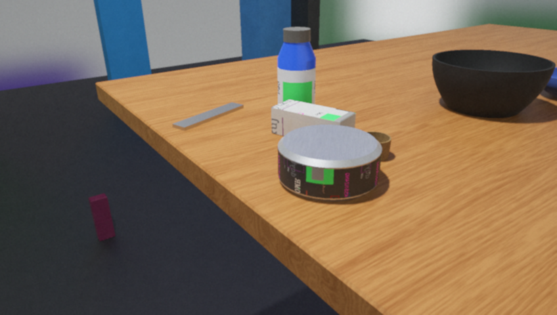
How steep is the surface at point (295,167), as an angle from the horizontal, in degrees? 90
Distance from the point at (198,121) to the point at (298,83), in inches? 4.8
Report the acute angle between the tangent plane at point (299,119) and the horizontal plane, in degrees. 90
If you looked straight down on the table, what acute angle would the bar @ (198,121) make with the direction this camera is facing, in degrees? 37
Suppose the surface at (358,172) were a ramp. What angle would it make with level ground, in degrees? 90
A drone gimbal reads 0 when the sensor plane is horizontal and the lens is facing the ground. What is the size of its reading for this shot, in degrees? 65
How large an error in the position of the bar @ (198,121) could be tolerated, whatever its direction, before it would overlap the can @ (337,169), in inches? 5.7
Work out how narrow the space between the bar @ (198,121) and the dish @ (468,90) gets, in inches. 9.5
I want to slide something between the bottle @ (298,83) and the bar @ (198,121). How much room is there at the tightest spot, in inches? 2.2
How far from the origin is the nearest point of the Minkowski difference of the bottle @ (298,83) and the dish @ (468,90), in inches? 5.9
